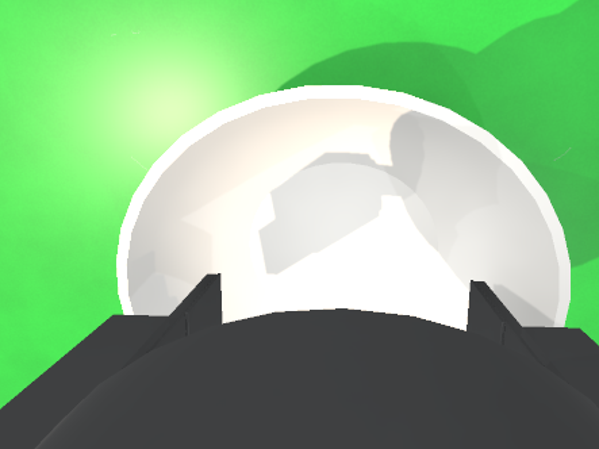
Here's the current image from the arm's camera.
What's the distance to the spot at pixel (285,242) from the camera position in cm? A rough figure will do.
roughly 15 cm
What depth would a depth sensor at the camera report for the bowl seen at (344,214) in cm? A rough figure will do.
roughly 14 cm
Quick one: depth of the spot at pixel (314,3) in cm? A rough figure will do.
roughly 12 cm
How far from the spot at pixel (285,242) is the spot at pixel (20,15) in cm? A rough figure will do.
roughly 11 cm
